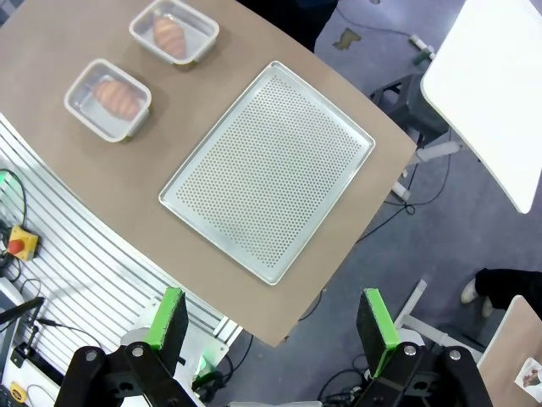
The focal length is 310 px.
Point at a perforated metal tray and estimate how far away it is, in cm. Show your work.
Location: (258, 186)
Opposite edges: (214, 127), (326, 215)
Size in the image = sqrt((326 - 214)^2 + (215 - 127)^2) = 142 px
Actual size: about 30.7 cm
Distance from the camera = focal length * actual size / size in the image = 310 * 30.7 / 142 = 67.0 cm
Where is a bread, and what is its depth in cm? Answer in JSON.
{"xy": [170, 40], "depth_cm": 59.3}
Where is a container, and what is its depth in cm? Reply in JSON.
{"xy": [112, 127], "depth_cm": 59.3}
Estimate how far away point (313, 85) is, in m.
0.671
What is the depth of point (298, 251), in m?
0.641
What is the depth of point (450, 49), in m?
0.749
